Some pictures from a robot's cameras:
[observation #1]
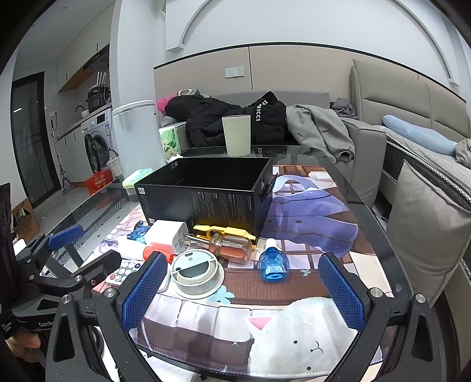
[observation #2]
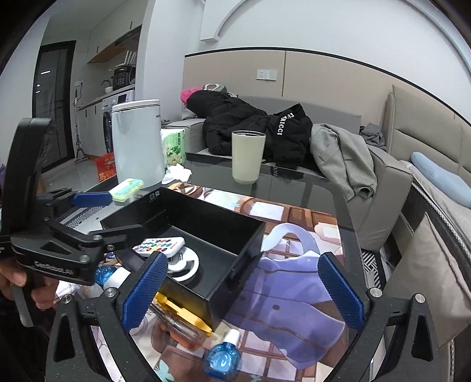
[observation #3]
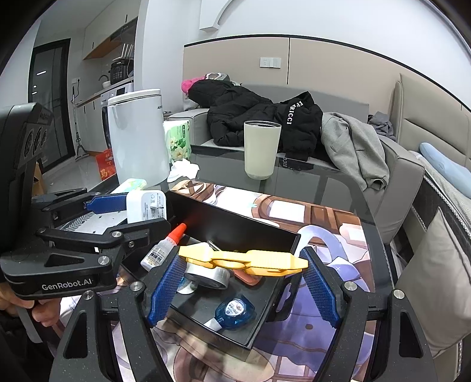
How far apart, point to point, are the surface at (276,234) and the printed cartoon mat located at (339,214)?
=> Approximately 20.9 cm.
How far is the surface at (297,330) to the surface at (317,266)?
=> Approximately 11.6 cm.
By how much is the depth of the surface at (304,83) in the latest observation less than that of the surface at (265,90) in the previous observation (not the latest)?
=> 19.1 cm.
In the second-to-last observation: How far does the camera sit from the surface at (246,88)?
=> Approximately 140.9 cm.
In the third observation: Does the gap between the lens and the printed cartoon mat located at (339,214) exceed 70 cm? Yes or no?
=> No.
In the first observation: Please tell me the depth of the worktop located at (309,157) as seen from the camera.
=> Approximately 51.5 cm.
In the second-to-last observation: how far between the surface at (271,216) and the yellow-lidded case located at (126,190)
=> Approximately 30.2 cm.
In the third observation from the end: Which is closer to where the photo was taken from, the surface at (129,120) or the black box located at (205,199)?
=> The black box located at (205,199).
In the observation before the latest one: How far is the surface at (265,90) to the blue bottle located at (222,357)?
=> Approximately 161.1 cm.
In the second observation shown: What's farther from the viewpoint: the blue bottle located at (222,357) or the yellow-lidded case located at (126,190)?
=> The yellow-lidded case.
